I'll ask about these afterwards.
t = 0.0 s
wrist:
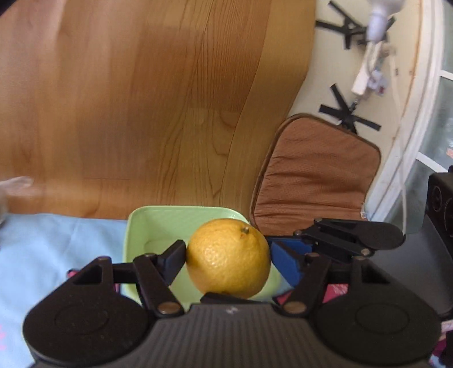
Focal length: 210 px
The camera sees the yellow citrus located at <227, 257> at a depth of 4.8 in.
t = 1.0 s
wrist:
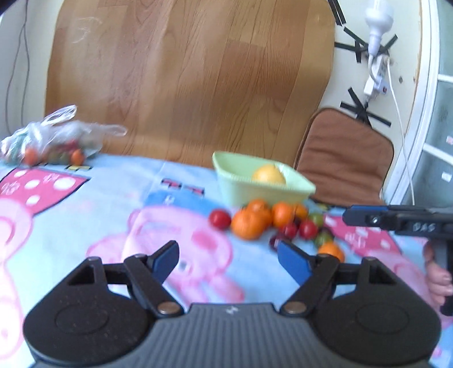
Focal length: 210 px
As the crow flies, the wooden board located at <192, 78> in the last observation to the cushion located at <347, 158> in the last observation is 18.7 in.
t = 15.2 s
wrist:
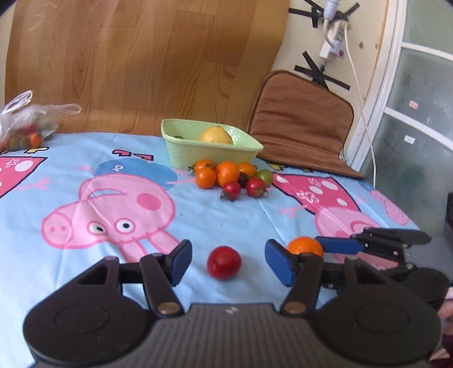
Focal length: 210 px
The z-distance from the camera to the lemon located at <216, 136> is 14.6 in.
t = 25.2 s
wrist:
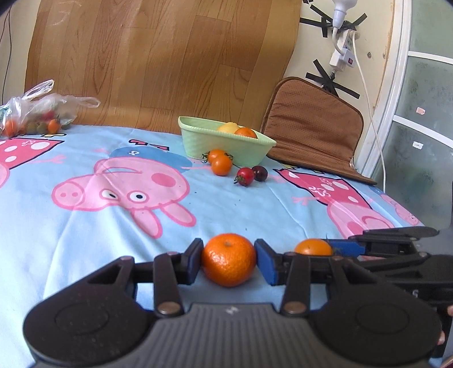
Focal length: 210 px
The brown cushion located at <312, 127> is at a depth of 23.3 in.
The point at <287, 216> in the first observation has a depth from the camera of 17.2 in.
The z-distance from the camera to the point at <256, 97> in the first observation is 12.7 in.
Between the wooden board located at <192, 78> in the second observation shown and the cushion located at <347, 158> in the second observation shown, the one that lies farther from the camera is the cushion.
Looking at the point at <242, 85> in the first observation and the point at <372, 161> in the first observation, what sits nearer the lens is the point at <242, 85> in the first observation.
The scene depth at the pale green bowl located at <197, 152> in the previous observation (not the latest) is 12.6 in.
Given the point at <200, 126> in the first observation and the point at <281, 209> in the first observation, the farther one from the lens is the point at <281, 209> in the first observation.
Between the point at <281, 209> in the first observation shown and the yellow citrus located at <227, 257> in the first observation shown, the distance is 13.3 in.
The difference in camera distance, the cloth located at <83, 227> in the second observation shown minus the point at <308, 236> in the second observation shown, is -2.7 in.
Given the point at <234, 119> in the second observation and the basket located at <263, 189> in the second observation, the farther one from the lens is the point at <234, 119> in the second observation.
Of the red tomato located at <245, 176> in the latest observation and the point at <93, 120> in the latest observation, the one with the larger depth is the point at <93, 120> in the latest observation.
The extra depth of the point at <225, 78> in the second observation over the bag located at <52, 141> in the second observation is 5.2 in.
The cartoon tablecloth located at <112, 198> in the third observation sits 9.2 in from the camera.
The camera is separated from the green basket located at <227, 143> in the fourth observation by 13.3 in.
